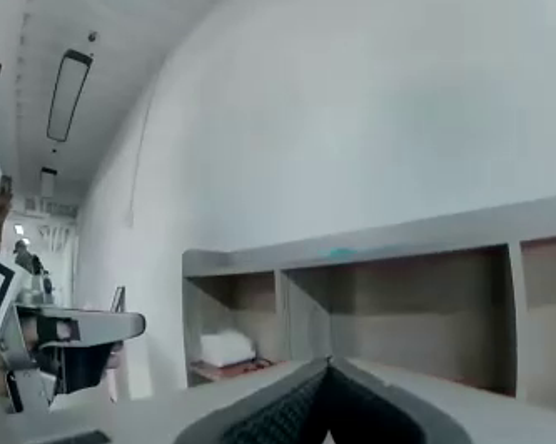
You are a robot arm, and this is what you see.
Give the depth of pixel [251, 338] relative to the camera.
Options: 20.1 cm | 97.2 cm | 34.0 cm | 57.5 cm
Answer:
57.5 cm
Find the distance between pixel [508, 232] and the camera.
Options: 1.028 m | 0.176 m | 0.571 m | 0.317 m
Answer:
0.176 m
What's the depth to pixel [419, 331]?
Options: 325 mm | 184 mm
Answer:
325 mm
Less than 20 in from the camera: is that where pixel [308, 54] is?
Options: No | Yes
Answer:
No
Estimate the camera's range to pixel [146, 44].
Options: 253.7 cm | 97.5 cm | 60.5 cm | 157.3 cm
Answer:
157.3 cm
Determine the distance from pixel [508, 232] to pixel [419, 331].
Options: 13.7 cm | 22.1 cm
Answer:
22.1 cm
